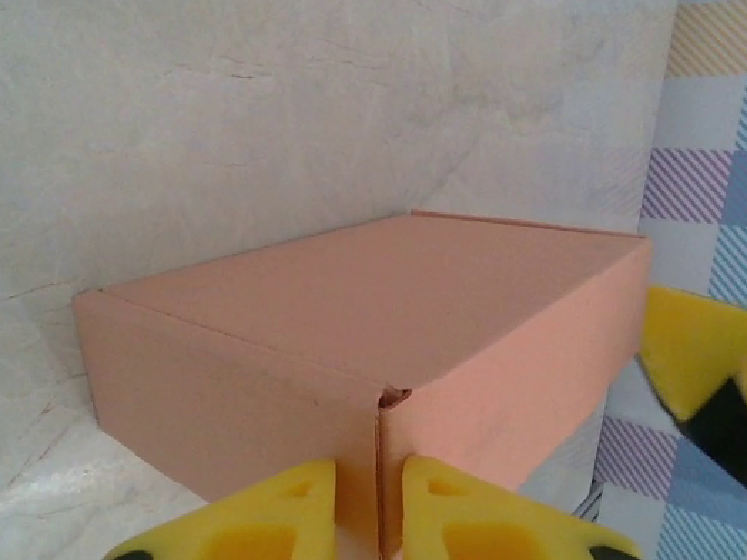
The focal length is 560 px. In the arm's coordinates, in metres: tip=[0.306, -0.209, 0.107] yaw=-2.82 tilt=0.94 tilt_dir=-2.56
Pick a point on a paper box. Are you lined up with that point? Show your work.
Paper box: pixel (462, 341)
Going straight down, the gripper lands at: (235, 432)
Gap right in the picture ≈ 0.027 m
Gap up in the picture ≈ 0.020 m
Picture right, in the arm's axes = (cos(yaw), sin(yaw)) = (cos(-2.82), sin(-2.82)) = (-0.949, -0.316)
Picture up, in the arm's axes = (-sin(yaw), cos(yaw)) = (0.316, -0.949)
Move = gap right × picture right + gap up × picture up = 0.027 × (-0.949, -0.316) + 0.020 × (0.316, -0.949) = (-0.019, -0.028) m
Target = tip + move = (0.306, -0.209) + (-0.019, -0.028) = (0.287, -0.237) m
Length of the move = √((-0.019)² + (-0.028)²) = 0.034 m
Lined up (within 0.02 m)? 0.034 ≥ 0.02, so no
